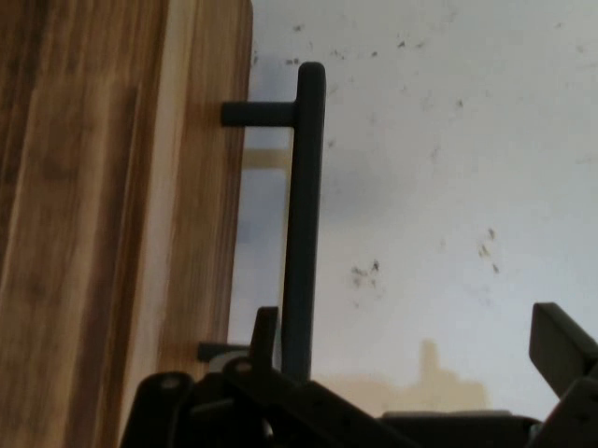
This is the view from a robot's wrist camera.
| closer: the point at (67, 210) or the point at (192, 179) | the point at (67, 210) |
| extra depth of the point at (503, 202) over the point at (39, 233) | 5 inches |
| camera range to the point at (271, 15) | 16 inches |
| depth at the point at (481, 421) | 4 inches |
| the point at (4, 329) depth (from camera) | 9 inches |
